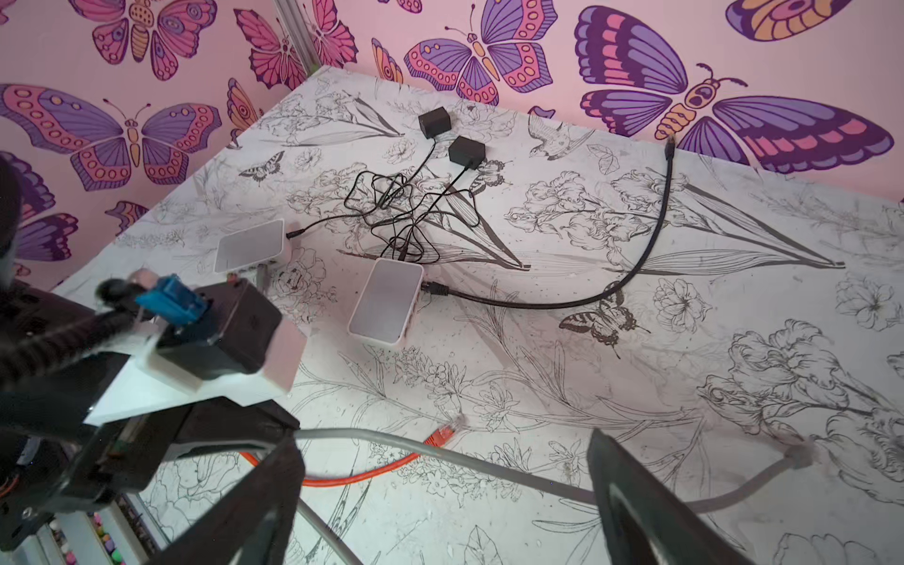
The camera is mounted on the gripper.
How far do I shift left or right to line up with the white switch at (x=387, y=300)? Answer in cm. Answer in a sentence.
The left/right gap between the gripper fingers and the white switch at (x=387, y=300) measures 6.4 cm to the left.
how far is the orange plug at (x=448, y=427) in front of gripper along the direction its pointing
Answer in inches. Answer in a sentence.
Moving straight along its axis, the tool tip reaches the level of the orange plug at (x=448, y=427) after 6.3 in.
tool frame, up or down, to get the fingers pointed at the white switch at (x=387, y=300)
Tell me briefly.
The gripper should go down.
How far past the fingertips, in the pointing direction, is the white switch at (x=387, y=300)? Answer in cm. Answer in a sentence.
The remaining forward travel before the fingers are even with the white switch at (x=387, y=300) is 27.2 cm.
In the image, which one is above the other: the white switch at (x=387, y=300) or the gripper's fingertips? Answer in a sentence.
The white switch at (x=387, y=300) appears above the gripper's fingertips in the image.
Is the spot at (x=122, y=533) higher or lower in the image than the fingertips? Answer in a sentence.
The spot at (x=122, y=533) is lower in the image.
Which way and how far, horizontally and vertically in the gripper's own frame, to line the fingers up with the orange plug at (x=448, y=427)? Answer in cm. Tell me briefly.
It's 0.8 cm to the right and 18.5 cm down.
